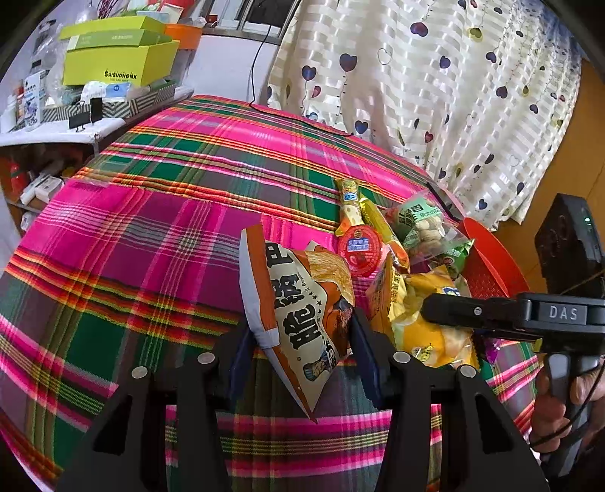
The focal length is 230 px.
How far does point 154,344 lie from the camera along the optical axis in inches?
4.41

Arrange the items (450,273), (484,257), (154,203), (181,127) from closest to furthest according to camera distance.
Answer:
(154,203) < (450,273) < (181,127) < (484,257)

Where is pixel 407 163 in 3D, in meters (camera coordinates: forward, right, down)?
(0.648, 0.341, -0.290)

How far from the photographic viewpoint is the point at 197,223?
0.186 m

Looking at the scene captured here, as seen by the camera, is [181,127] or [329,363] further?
[181,127]

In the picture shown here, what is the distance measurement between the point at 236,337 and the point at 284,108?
715 mm

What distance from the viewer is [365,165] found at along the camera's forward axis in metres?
0.449

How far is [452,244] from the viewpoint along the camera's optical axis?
8.85 inches

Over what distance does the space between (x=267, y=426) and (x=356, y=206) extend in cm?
22.6

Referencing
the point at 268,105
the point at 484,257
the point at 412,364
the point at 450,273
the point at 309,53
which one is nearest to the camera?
the point at 412,364

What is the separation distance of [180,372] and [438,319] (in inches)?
5.34

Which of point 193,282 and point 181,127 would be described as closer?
point 193,282

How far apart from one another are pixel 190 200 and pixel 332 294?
166 millimetres

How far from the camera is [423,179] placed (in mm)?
593

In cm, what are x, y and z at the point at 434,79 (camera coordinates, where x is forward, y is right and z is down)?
(51.0, 44.5, -58.0)

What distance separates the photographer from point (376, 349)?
0.264 ft

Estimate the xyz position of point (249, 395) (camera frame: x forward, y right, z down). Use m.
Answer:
(0.114, -0.030, 0.082)

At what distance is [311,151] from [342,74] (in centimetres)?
44.2

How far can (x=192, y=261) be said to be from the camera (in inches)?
6.32

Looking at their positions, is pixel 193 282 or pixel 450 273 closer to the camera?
pixel 193 282

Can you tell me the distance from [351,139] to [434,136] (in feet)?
1.364

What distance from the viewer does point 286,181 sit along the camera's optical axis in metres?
0.283

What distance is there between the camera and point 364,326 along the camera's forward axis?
0.097 meters
